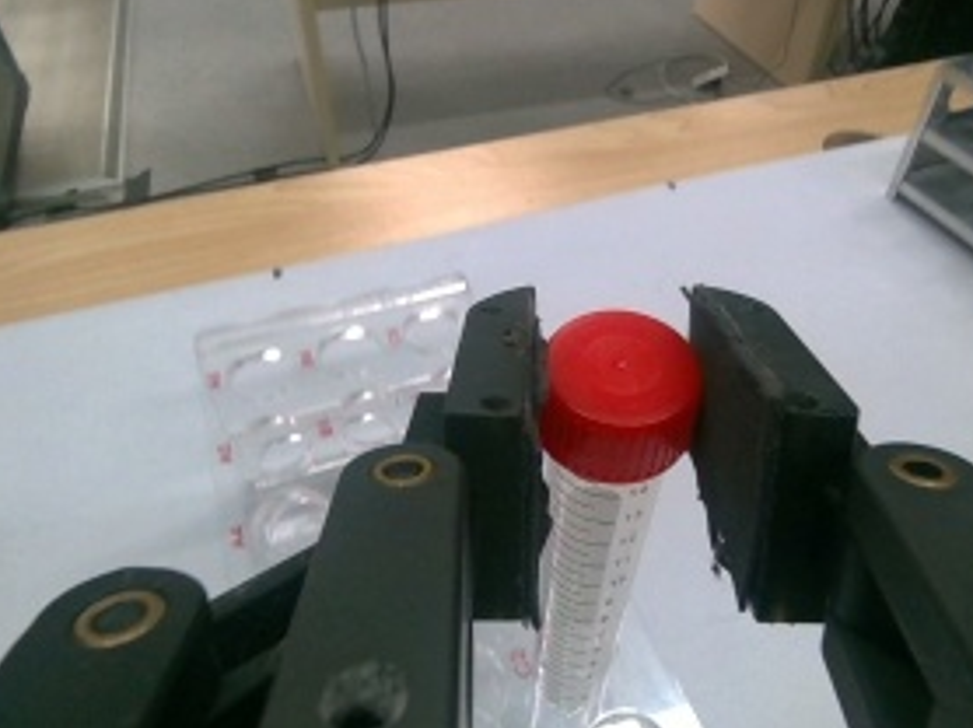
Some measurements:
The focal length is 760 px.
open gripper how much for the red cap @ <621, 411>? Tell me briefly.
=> roughly 1.7 cm
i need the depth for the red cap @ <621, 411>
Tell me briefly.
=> Around 8.2 cm.
